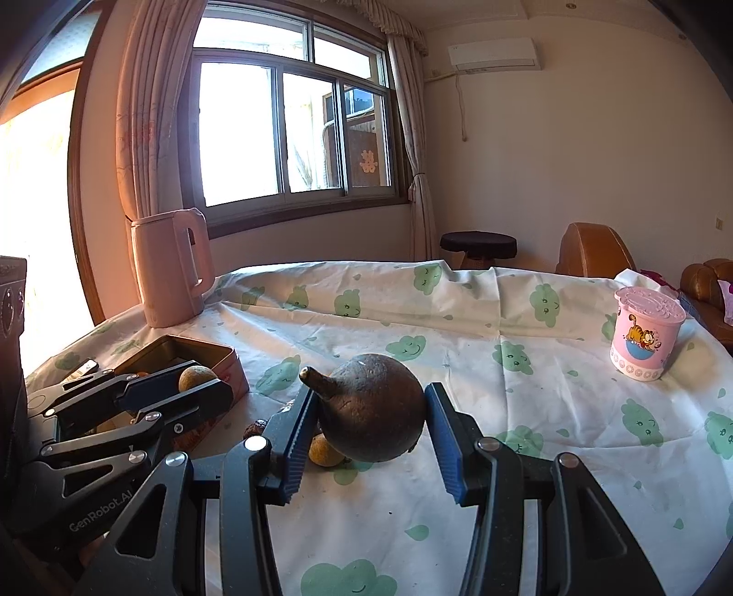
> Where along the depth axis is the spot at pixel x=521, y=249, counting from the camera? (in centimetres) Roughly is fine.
about 210 cm
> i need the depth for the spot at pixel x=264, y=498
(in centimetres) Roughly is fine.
about 6 cm
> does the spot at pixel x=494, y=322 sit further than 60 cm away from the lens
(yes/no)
no
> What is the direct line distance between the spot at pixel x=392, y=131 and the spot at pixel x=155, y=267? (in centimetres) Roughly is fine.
about 222 cm
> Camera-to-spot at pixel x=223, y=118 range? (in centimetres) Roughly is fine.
about 104 cm
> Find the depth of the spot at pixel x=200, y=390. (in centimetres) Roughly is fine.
about 12 cm
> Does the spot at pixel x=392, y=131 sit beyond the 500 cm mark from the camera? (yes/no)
no
